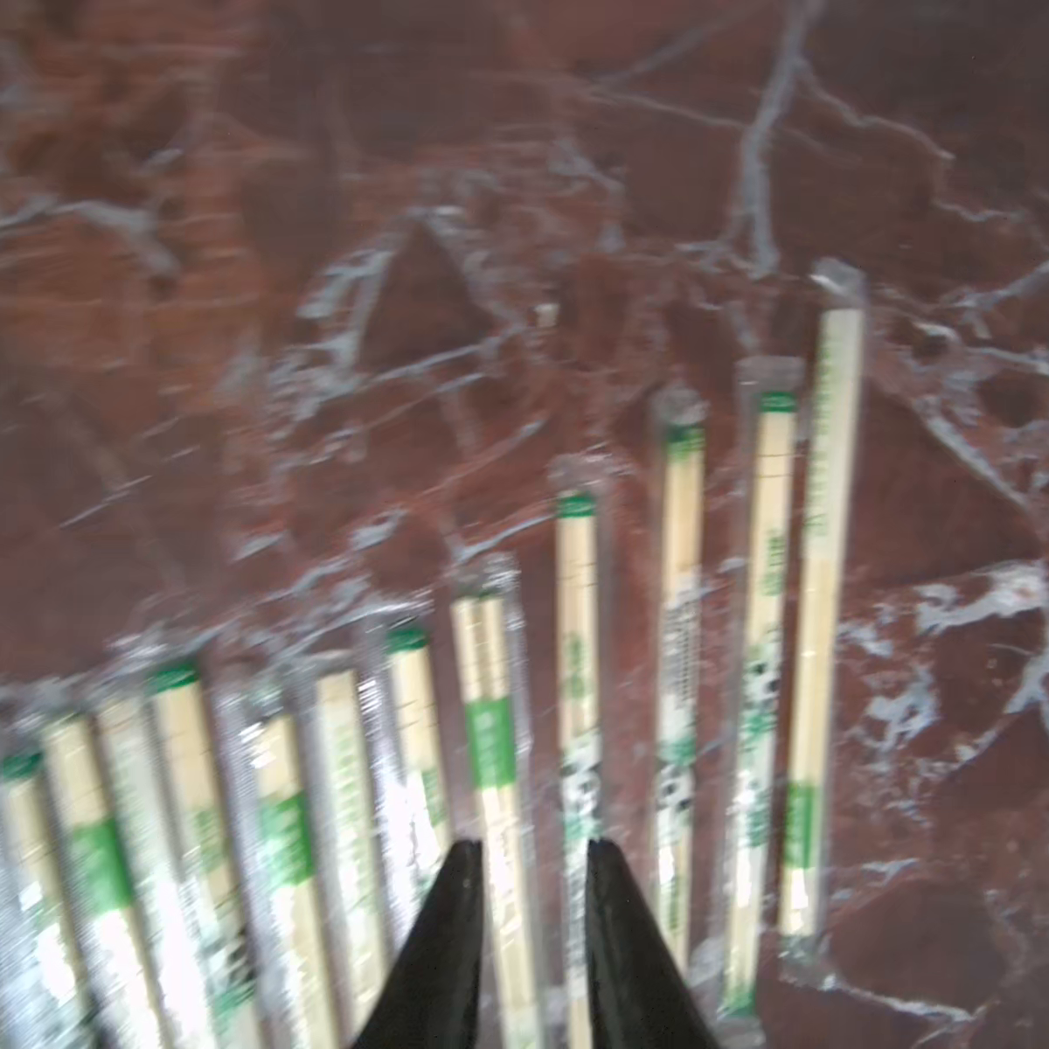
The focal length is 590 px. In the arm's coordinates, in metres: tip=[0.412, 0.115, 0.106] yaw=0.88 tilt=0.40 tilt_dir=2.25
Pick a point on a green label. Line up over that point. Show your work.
Green label: pixel (488, 715)
Where the gripper would land: (509, 676)
Error right in the image ≈ -0.006 m
Error up in the image ≈ -0.011 m
Image right, in the arm's axes = (cos(yaw), sin(yaw)) = (cos(0.88), sin(0.88)) = (0.637, 0.771)
Image up, in the arm's axes = (-sin(yaw), cos(yaw)) = (-0.771, 0.637)
Move = error right × image right + error up × image up = -0.006 × (0.637, 0.771) + (-0.011) × (-0.771, 0.637) = (0.005, -0.012) m
Goal = tip + move = (0.412, 0.115) + (0.005, -0.012) = (0.417, 0.103) m
Length of the move = √(0.005² + (-0.012)²) = 0.013 m
Lined up already (within 0.02 m)? 0.013 < 0.02, so yes
